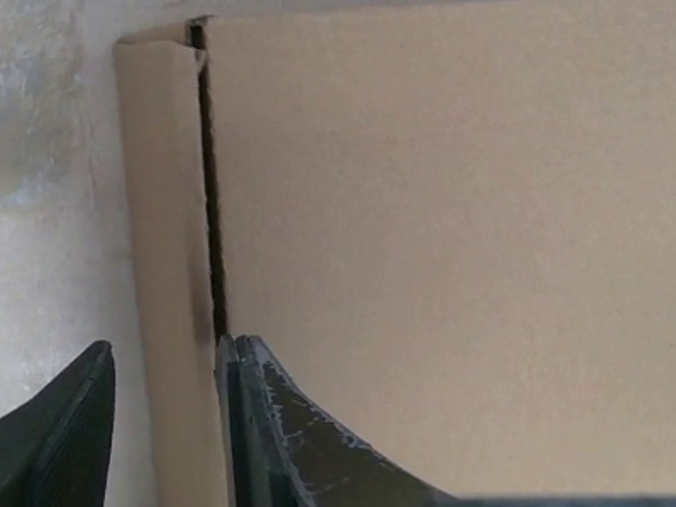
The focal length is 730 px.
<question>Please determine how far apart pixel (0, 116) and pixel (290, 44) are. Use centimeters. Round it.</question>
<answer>8 cm</answer>
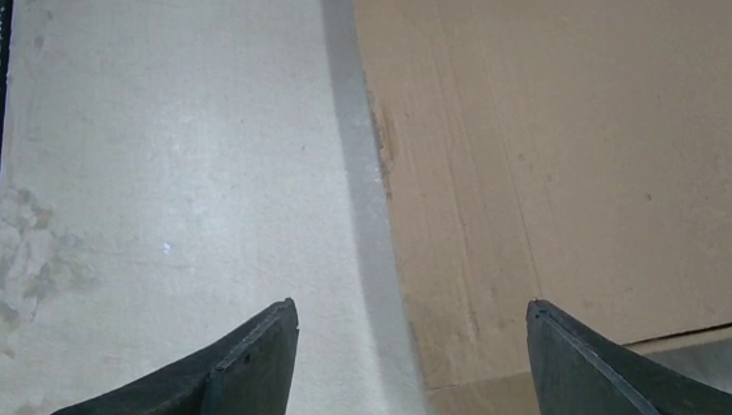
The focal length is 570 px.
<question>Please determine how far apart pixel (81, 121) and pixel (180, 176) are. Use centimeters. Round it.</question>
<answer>7 cm</answer>
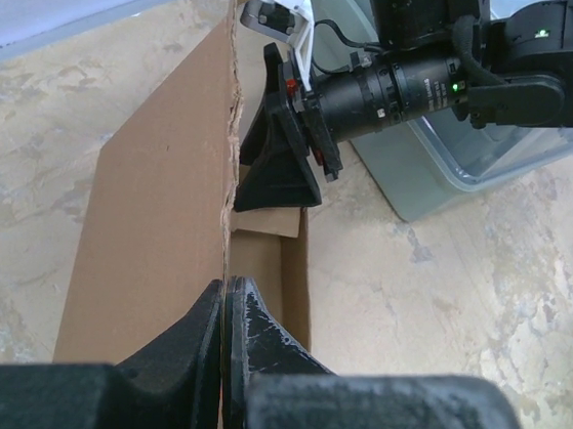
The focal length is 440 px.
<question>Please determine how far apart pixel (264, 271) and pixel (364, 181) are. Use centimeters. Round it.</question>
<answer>18 cm</answer>
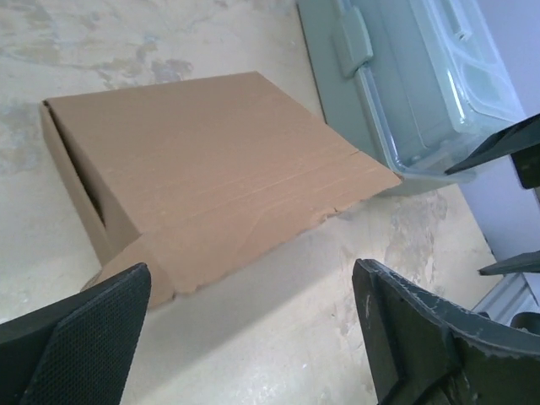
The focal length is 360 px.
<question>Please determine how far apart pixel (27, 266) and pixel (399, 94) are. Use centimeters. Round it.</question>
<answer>47 cm</answer>
